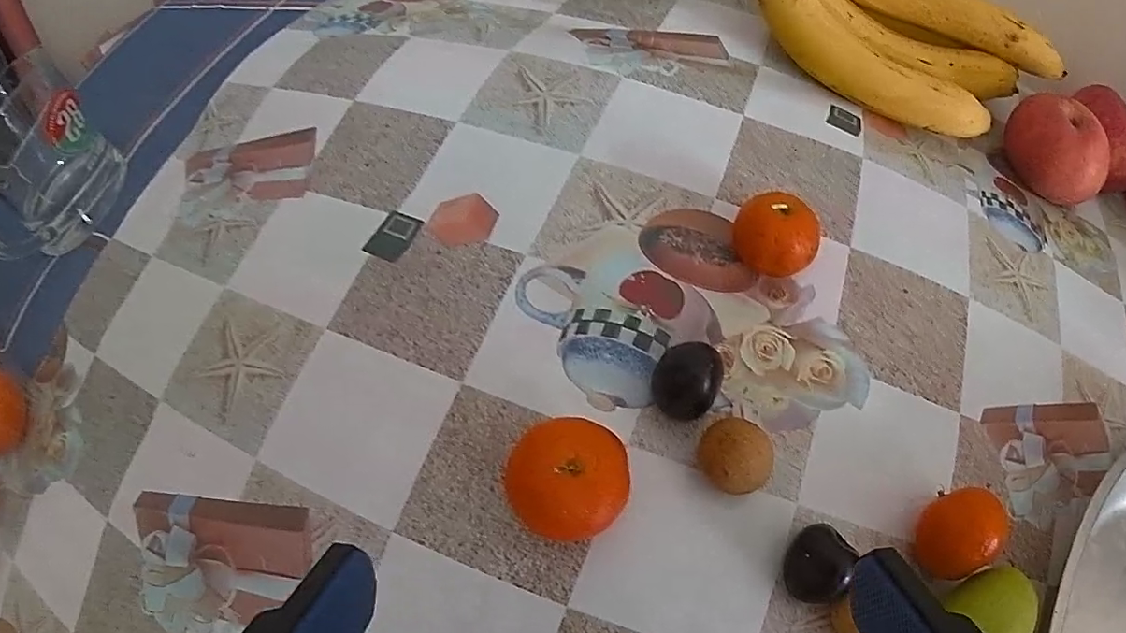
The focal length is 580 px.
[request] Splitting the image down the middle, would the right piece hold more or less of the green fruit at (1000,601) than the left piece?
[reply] more
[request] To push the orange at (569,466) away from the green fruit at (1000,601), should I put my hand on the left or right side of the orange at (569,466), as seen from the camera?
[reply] right
